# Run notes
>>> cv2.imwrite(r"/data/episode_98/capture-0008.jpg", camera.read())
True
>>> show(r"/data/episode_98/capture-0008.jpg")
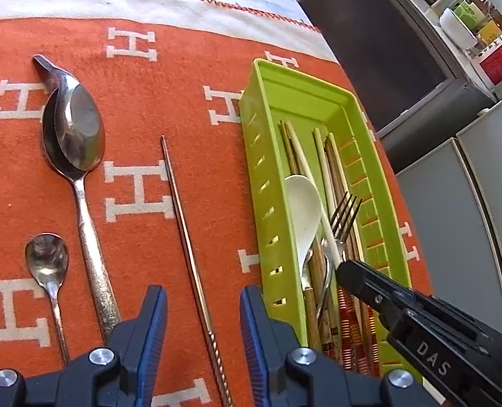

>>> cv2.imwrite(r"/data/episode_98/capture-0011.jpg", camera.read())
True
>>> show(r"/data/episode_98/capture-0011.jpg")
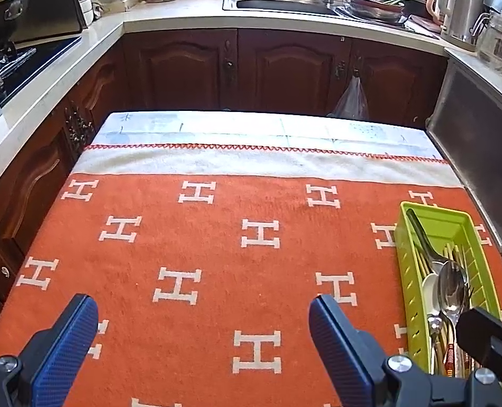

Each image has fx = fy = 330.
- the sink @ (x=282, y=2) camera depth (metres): 1.128
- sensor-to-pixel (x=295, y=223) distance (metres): 0.414
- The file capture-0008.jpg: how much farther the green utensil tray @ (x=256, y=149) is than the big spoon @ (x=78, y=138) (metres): 0.062
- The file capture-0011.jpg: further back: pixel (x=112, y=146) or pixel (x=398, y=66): pixel (x=398, y=66)
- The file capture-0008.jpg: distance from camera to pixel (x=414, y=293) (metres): 0.196
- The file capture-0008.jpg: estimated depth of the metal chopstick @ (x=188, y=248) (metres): 0.205
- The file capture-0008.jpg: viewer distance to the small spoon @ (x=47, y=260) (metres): 0.156
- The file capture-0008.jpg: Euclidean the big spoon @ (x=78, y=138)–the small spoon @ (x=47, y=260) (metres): 0.080
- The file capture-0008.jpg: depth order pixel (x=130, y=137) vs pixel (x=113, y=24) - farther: pixel (x=113, y=24)
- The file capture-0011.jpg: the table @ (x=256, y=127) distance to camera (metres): 0.579
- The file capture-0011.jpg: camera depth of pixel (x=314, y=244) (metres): 0.392
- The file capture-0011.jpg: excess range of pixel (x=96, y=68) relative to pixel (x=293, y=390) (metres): 0.440
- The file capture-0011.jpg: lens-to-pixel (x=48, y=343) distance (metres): 0.075
